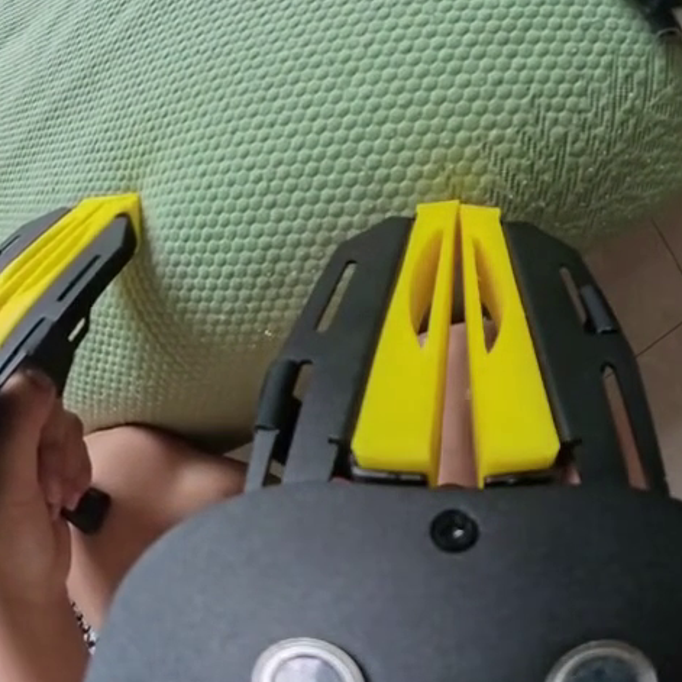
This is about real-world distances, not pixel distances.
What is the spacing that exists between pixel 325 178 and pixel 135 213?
0.377 feet

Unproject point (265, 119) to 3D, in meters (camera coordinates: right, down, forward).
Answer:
(-0.040, -0.099, 0.172)

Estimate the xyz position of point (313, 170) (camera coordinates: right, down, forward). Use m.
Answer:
(-0.015, -0.073, 0.171)

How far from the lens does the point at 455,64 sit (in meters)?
0.135

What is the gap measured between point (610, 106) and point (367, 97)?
0.110 m

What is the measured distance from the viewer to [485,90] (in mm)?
135

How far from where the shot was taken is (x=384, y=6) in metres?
0.139

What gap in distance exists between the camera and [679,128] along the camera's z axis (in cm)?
12.5

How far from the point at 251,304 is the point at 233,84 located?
109mm

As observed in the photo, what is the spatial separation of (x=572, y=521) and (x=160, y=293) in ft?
0.723

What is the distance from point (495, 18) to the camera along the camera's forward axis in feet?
0.407

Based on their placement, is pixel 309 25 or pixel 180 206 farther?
pixel 180 206

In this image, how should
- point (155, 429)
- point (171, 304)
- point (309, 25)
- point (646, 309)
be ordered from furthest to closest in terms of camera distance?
point (646, 309) → point (155, 429) → point (171, 304) → point (309, 25)

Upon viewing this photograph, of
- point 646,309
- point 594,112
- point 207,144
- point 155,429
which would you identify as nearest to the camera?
point 594,112

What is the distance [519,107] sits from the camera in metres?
0.135

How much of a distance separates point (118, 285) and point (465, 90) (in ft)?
0.707

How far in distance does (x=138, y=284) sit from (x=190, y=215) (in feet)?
0.180

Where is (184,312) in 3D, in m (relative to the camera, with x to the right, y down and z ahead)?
(-0.085, -0.012, 0.220)

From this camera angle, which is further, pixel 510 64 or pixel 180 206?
pixel 180 206

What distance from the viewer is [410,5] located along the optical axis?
13.5cm

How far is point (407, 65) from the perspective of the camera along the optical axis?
0.466 feet

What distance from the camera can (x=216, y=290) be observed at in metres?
0.209

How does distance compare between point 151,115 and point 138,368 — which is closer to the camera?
point 151,115
